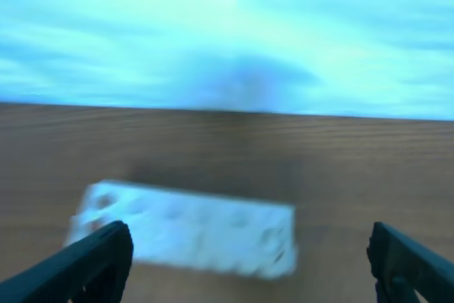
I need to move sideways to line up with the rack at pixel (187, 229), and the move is 6 centimetres left.
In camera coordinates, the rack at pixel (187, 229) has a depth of 24 centimetres.
